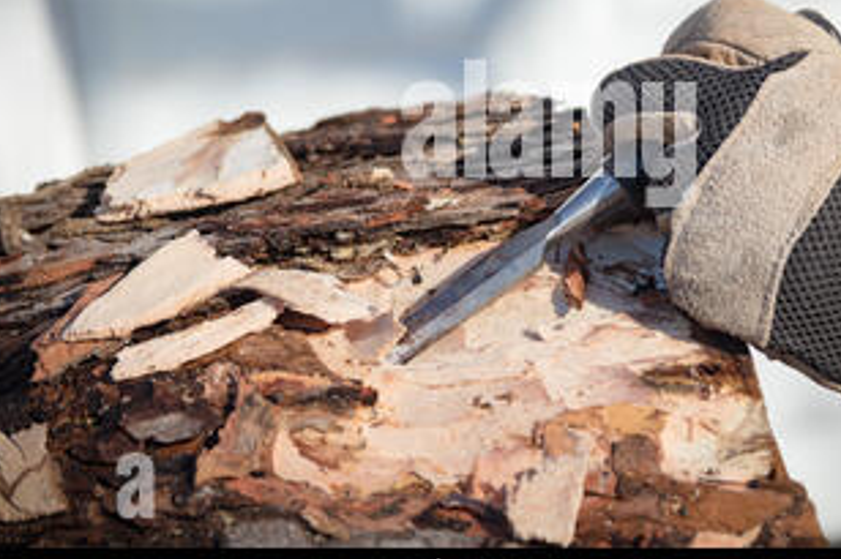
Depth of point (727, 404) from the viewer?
13.5 inches.
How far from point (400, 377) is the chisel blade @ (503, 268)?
1.9 inches.
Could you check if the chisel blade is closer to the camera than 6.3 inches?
No.
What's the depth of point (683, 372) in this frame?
13.9 inches.
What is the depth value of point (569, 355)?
14.4 inches.
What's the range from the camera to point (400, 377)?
14.4 inches.
